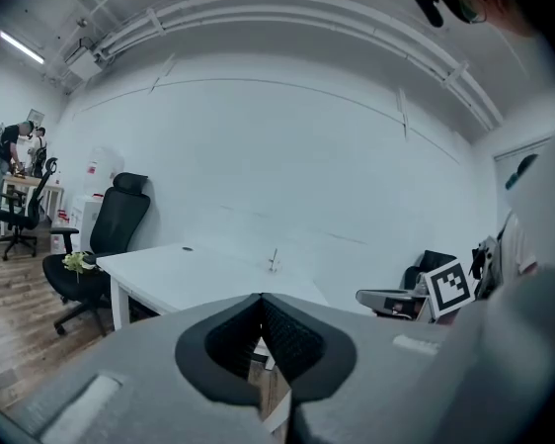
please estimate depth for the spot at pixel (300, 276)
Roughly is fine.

94 centimeters.

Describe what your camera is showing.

A wide fisheye view past dark gripper fingers shows a room with a white table against a pale wall, black office chairs, a black-and-white marker on the right and people in the far left background.

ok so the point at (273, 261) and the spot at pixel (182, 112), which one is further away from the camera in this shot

That would be the spot at pixel (182, 112).

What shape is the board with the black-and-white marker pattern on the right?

Roughly square

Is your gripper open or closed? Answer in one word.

Closed

